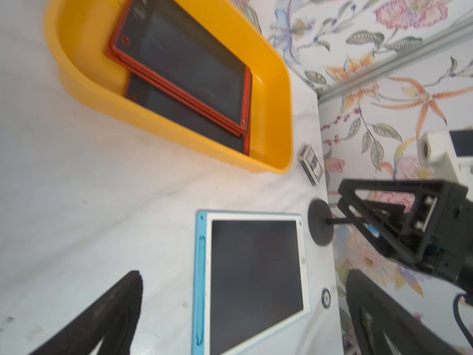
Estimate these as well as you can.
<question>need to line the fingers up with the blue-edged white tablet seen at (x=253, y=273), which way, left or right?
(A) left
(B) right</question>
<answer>B</answer>
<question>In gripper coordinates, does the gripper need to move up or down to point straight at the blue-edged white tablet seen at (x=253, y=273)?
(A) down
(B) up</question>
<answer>A</answer>
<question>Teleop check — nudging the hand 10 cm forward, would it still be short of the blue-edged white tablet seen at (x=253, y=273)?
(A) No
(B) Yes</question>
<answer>B</answer>
